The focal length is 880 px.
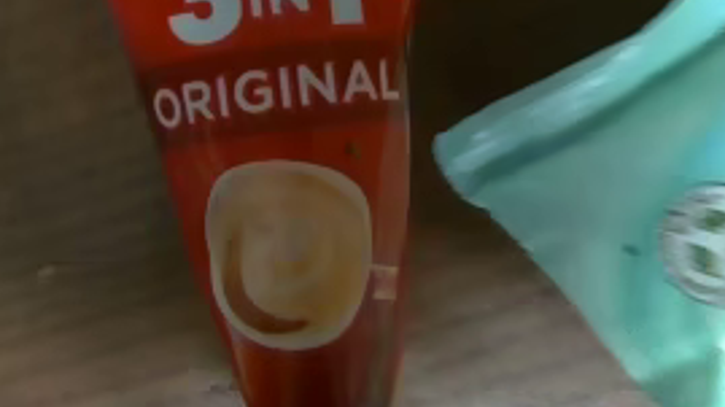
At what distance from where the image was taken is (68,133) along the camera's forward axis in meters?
0.132

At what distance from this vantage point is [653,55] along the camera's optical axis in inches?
4.37

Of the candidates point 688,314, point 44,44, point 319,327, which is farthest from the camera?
point 44,44

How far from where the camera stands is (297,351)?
0.077 m

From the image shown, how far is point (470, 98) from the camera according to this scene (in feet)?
0.424

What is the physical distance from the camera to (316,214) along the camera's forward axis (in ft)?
0.260

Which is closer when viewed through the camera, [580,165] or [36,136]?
[580,165]

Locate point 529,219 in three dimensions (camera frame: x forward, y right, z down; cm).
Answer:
(11.5, 2.1, 0.2)

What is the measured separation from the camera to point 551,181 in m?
0.113

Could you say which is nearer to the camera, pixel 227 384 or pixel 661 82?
pixel 661 82

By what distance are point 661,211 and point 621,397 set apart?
37 millimetres

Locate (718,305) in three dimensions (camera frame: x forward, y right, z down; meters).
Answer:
(0.109, 0.043, 0.012)

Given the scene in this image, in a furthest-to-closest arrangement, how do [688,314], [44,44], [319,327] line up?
[44,44], [688,314], [319,327]

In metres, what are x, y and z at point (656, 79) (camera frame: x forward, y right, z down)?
(0.111, 0.037, -0.016)

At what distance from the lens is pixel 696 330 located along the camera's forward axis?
0.361ft

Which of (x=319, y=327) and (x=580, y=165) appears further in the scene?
(x=580, y=165)

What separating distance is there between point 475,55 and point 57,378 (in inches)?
3.21

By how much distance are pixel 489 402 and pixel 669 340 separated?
3.2 centimetres

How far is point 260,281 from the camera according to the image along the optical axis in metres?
0.078

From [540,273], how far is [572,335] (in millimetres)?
10

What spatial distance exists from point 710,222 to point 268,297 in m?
0.060

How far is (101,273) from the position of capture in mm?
134
